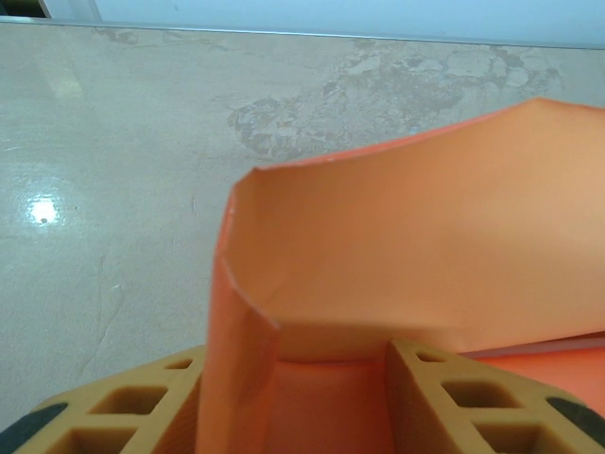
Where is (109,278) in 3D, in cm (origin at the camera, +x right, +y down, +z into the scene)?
(-13.1, 3.7, 25.3)

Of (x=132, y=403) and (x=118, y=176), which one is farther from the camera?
(x=118, y=176)

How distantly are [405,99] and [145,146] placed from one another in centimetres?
26.0

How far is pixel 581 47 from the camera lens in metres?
0.47

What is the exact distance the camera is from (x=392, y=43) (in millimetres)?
438

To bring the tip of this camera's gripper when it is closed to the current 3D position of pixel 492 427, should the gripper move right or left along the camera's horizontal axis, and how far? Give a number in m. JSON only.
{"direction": "right", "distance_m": 0.030}

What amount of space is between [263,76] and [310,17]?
0.17 metres

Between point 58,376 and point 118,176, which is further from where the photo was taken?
point 118,176

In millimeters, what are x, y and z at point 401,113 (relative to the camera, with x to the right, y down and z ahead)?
(103, -112, 371)

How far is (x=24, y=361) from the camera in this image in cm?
22.1

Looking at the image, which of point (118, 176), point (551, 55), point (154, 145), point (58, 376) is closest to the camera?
point (58, 376)

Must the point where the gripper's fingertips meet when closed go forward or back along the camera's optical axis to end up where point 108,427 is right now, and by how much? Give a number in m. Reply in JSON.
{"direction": "back", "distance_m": 0.035}

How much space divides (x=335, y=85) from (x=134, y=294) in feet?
0.92

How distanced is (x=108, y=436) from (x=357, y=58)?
0.43 m

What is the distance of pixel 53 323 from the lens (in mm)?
234

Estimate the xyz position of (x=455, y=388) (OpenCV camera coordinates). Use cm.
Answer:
(3.1, 3.2, 7.1)

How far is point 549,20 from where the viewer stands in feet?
1.67

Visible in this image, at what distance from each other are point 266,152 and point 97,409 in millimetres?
279

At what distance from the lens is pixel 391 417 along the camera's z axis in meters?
0.09

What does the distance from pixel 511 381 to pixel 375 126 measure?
1.037ft

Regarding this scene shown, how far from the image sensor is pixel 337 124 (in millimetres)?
354

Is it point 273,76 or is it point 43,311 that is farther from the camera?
point 273,76

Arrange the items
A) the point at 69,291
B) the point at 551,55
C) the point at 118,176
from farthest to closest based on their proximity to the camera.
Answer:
the point at 551,55
the point at 118,176
the point at 69,291

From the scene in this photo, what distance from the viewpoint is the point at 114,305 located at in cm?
24.3

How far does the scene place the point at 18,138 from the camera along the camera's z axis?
314 millimetres

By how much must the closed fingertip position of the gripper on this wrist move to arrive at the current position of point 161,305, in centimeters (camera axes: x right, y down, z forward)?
(-9.3, 2.0, 15.3)

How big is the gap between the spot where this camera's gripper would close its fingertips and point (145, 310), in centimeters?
18.3
